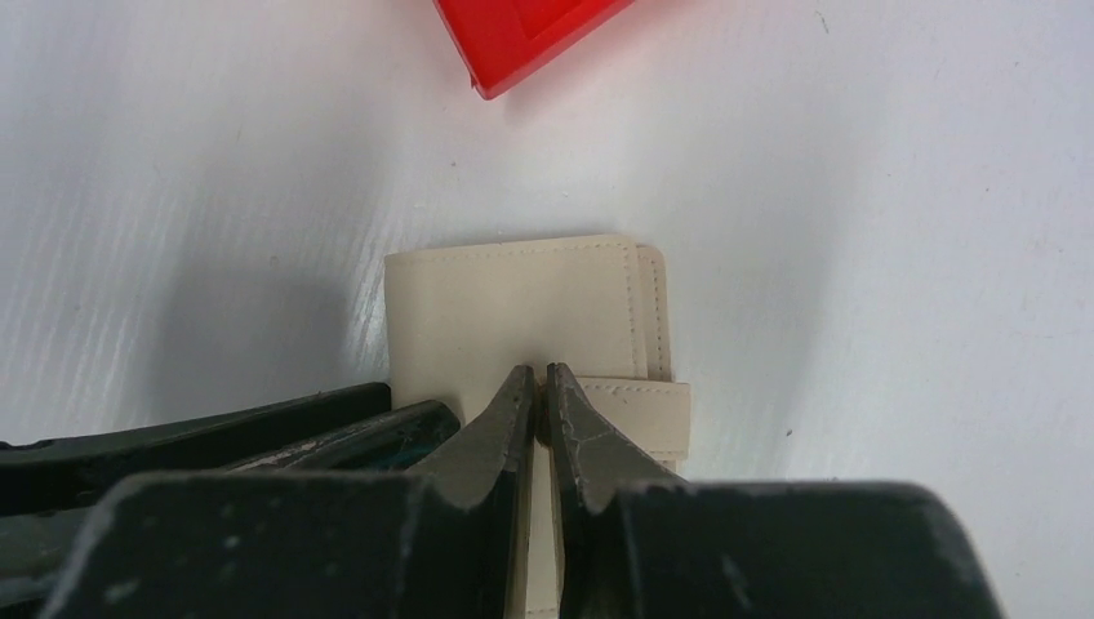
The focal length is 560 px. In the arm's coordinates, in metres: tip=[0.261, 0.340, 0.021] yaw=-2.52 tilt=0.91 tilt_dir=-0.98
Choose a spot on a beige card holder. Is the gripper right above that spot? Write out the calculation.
Beige card holder: at (517, 310)
Where the gripper would land: (536, 369)
Gap right in the picture ≈ -0.006 m
Gap up in the picture ≈ 0.018 m
Picture right, in the arm's axes = (cos(yaw), sin(yaw)) = (cos(-2.52), sin(-2.52)) = (-0.813, -0.582)
Picture up, in the arm's axes = (-sin(yaw), cos(yaw)) = (0.582, -0.813)
Move = gap right · picture right + gap up · picture up = -0.006 · (-0.813, -0.582) + 0.018 · (0.582, -0.813) = (0.015, -0.011) m
Target = tip + move = (0.261, 0.340) + (0.015, -0.011) = (0.276, 0.329) m
Length of the move = √(0.015² + (-0.011)²) = 0.019 m
Lined up (within 0.02 m)? 0.019 < 0.02, so yes
